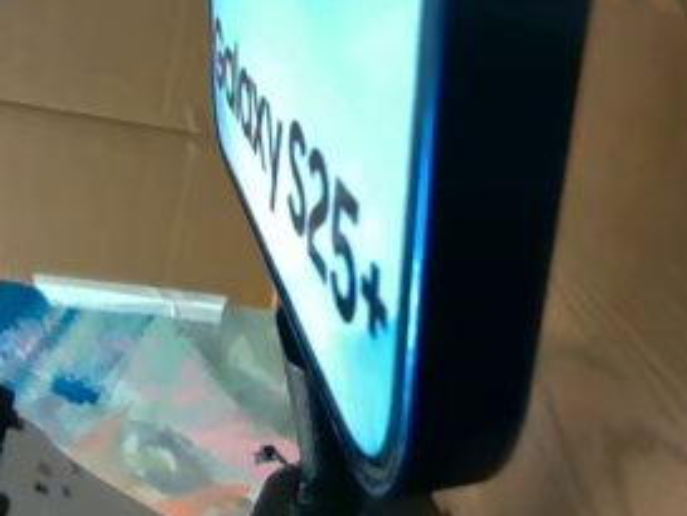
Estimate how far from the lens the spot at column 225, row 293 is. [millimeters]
about 1029 millimeters
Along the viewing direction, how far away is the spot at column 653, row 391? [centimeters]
about 41 centimeters
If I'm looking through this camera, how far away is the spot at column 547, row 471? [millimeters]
about 492 millimeters
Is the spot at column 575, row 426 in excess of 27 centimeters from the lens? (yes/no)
yes
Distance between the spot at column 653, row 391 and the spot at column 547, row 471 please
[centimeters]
about 11 centimeters
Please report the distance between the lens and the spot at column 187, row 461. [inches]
about 45 inches
